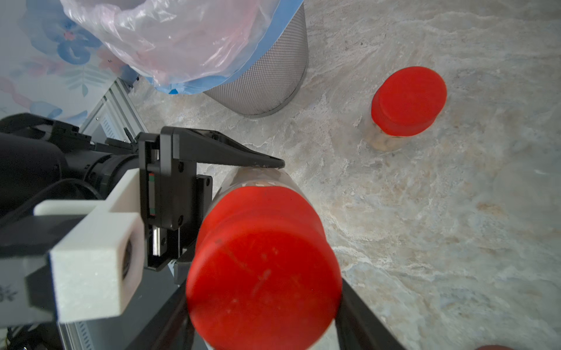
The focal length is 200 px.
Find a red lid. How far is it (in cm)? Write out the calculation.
Pixel: (410, 97)
Edges: (387, 79), (432, 123)
Size in the image = √((432 − 387)² + (123 − 79)²) = 63 px
Real size ≈ 6.9 cm
Depth = focal length × real size ÷ size in the image = 200 × 6.9 ÷ 63 = 21.9 cm
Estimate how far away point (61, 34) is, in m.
0.461
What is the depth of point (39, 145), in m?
0.131
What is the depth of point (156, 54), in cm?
19.3
